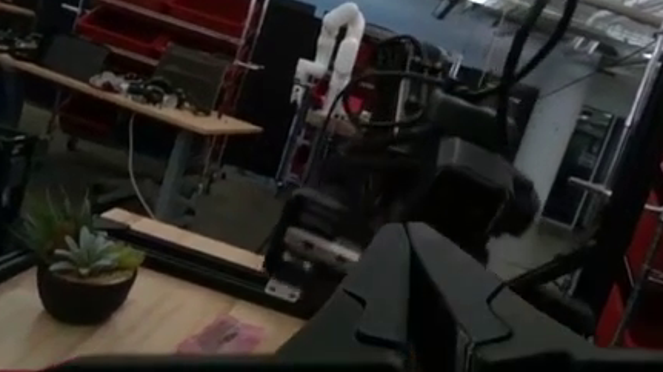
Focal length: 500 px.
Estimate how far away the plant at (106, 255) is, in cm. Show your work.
True size ≈ 8.2 cm
Opposite edges: (63, 249), (140, 261)
Apparent size = sqrt((140 - 63)^2 + (261 - 249)^2) = 78 px
Distance from the camera = focal length * true size / apparent size = 500 * 8.2 / 78 = 52.6 cm
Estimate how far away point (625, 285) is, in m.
1.531
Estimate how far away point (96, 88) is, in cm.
246.0
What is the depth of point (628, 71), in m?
4.643
